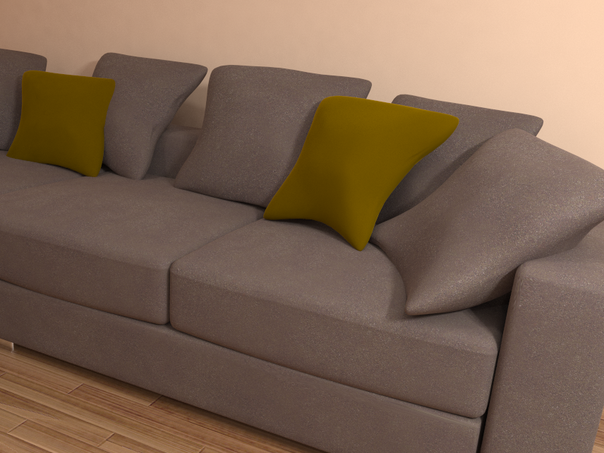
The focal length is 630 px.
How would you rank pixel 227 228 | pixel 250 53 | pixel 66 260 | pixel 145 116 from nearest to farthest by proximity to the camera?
pixel 66 260 < pixel 227 228 < pixel 145 116 < pixel 250 53

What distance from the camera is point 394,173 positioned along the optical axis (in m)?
2.13

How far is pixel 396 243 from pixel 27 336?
1424 millimetres

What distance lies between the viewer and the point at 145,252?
80.2 inches

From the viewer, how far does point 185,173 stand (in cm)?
279

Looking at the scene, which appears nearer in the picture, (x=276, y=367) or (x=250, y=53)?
(x=276, y=367)

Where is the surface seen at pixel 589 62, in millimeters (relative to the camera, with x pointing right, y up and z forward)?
(1207, 688, 2652)

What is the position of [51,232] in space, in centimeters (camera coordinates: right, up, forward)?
(-87, -2, 216)

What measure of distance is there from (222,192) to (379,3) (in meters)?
1.17

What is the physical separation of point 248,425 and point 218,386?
19 cm

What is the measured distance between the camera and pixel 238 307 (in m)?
1.90

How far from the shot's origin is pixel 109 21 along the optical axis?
3581 mm

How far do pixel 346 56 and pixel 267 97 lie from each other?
647mm

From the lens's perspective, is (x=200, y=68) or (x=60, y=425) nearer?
(x=60, y=425)

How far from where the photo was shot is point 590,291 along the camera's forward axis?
4.88 ft

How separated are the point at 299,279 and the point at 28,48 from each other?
9.50 ft

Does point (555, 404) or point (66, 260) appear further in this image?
point (66, 260)

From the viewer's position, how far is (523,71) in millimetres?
2765

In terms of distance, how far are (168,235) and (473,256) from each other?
1068mm

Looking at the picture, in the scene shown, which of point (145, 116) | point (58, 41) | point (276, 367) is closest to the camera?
point (276, 367)

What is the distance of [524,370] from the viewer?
159 centimetres

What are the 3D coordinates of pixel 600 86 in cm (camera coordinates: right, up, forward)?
(125, 59, 266)

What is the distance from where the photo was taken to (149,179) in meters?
2.97
